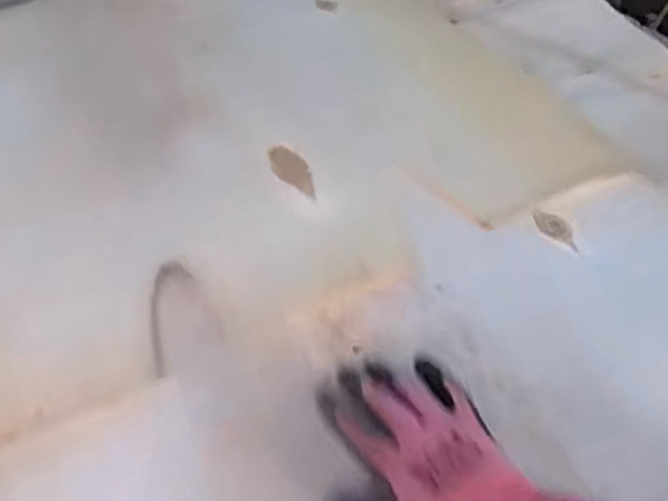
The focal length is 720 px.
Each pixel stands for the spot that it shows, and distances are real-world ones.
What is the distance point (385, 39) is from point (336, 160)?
326 millimetres

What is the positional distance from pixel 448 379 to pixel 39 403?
318 millimetres

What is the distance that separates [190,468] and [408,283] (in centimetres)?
22.7

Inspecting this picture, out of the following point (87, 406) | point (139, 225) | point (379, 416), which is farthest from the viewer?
point (139, 225)

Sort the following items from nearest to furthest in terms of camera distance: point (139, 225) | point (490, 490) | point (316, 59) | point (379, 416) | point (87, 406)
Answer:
point (490, 490) → point (379, 416) → point (87, 406) → point (139, 225) → point (316, 59)

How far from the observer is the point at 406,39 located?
99.3 cm

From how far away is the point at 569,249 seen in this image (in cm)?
62.0

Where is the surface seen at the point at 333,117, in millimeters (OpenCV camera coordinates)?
(0, -148, 798)

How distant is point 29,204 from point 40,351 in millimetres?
226

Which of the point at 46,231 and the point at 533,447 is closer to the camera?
the point at 533,447

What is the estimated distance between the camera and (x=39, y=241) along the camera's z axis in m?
0.736

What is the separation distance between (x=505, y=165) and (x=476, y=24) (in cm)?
47.0

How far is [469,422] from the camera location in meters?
0.467

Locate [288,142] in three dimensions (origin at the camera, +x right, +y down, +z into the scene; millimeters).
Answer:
(-47, -115, 766)

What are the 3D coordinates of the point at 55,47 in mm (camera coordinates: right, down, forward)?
(-373, -273, 978)

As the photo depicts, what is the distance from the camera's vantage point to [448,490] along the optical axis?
0.430 meters

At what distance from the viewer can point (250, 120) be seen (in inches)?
31.82

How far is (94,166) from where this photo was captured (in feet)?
2.648

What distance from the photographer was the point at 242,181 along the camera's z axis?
723 millimetres

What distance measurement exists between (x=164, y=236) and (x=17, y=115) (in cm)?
33.4

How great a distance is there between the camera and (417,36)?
1010mm

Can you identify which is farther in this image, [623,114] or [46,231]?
[623,114]

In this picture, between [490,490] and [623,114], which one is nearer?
[490,490]
